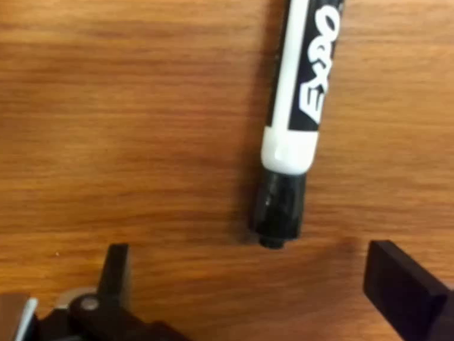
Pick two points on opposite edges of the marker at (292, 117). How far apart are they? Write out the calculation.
Real size ~ 1.7 cm
Endpoints: (269, 114), (320, 122)
Size in pixels = sqrt((320 - 269)**2 + (122 - 114)**2) = 52 px
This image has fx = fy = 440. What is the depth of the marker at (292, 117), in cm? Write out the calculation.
Distance from the camera = focal length * real size / size in pixels = 440 * 1.7 / 52 = 14.4 cm
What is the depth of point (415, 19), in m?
0.144
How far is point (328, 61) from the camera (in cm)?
13.9
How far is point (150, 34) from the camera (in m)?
0.143
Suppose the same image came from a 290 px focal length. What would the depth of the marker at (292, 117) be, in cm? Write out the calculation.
Distance from the camera = focal length * real size / size in pixels = 290 * 1.7 / 52 = 9.5 cm
